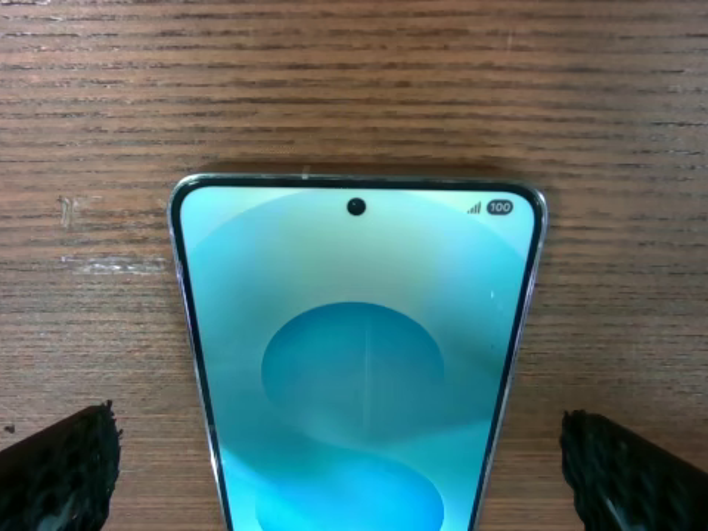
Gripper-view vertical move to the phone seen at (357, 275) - Up.
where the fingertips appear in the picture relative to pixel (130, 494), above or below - Above.
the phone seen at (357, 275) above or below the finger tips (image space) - Above.
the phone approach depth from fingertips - 1.4 centimeters.
